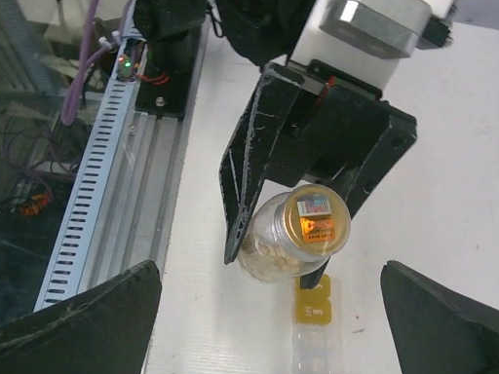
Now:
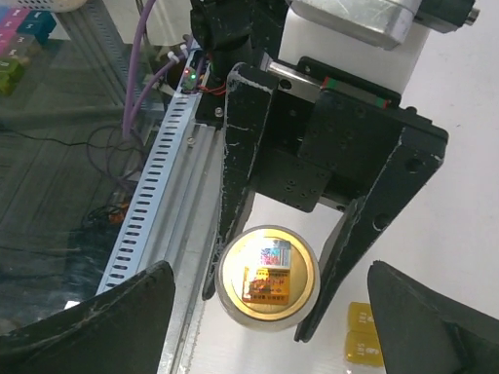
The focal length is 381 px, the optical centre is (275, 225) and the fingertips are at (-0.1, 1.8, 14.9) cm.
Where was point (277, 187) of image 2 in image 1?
[271, 166]
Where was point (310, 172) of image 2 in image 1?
[303, 152]
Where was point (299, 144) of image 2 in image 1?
[294, 129]
